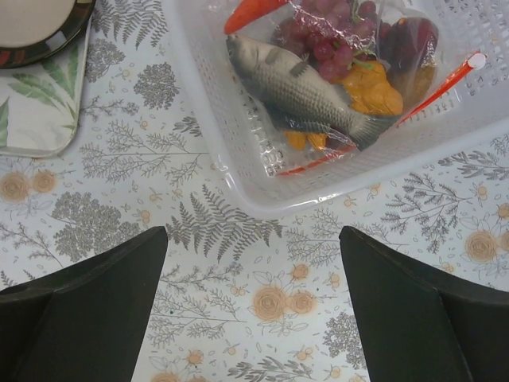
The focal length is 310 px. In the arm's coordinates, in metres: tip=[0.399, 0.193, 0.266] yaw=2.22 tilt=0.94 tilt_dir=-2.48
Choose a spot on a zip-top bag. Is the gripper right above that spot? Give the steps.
Zip-top bag: pixel (374, 48)
Spot straight below the gripper: (259, 222)
Gap right in the picture ≈ 0.115 m
Gap up in the picture ≈ 0.173 m
Picture right, in the arm's axes = (cos(yaw), sin(yaw)) = (cos(2.22), sin(2.22)) = (-0.605, 0.797)
Picture up, in the arm's axes = (-sin(yaw), cos(yaw)) = (-0.797, -0.605)
Move = gap right × picture right + gap up × picture up = 0.115 × (-0.605, 0.797) + 0.173 × (-0.797, -0.605) = (-0.207, -0.013) m
Goal = tip + move = (0.399, 0.193) + (-0.207, -0.013) = (0.192, 0.180) m
Length of the move = √((-0.207)² + (-0.013)²) = 0.207 m
Lined up (within 0.02 m)? 0.207 ≥ 0.02, so no
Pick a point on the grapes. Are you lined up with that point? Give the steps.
Grapes: pixel (326, 40)
Spot straight below the gripper: (259, 222)
Gap right in the picture ≈ 0.069 m
Gap up in the picture ≈ 0.181 m
Picture right, in the arm's axes = (cos(yaw), sin(yaw)) = (cos(2.22), sin(2.22)) = (-0.605, 0.797)
Picture up, in the arm's axes = (-sin(yaw), cos(yaw)) = (-0.797, -0.605)
Move = gap right × picture right + gap up × picture up = 0.069 × (-0.605, 0.797) + 0.181 × (-0.797, -0.605) = (-0.186, -0.055) m
Goal = tip + move = (0.399, 0.193) + (-0.186, -0.055) = (0.213, 0.138) m
Length of the move = √((-0.186)² + (-0.055)²) = 0.194 m
Lined up (within 0.02 m)? 0.194 ≥ 0.02, so no
